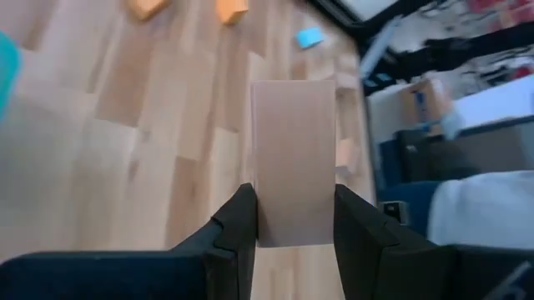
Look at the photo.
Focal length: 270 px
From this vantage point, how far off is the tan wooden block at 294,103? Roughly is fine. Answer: approx. 0.10 metres
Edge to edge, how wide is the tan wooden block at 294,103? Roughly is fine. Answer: approx. 0.03 metres
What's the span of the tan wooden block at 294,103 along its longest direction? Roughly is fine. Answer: approx. 0.06 metres
